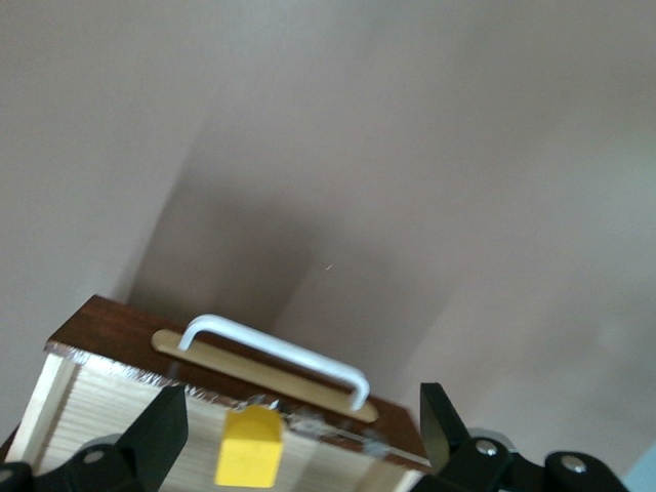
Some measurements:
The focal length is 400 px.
From this vantage point, how far off is the yellow block seen at (x=251, y=454)? (Unit: m) Answer in JSON.
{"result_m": 0.328}
Estimate depth: the point at (x=367, y=335). (Unit: m) Answer in JSON.
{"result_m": 0.505}
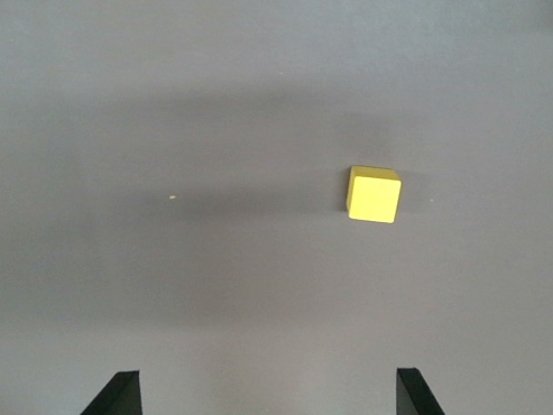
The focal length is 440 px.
From this vantage point, how far off is the block seen at (x=372, y=194)? (Unit: m) Answer in JSON.
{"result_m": 0.473}
Estimate depth: the point at (x=99, y=400). (Unit: m) Answer in JSON.
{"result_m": 0.127}
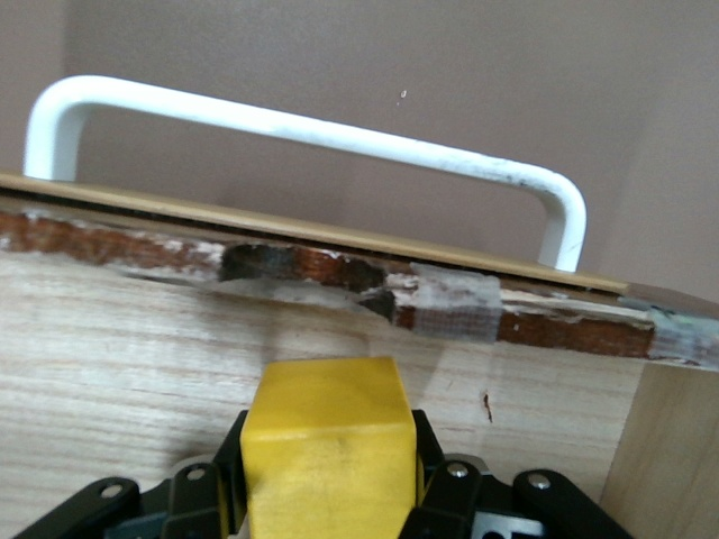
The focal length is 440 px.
From this vantage point, how far off is the yellow block seen at (x=328, y=448)? (Unit: m) Answer in JSON.
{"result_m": 0.124}
Estimate depth: the point at (x=202, y=437). (Unit: m) Answer in JSON.
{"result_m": 0.171}
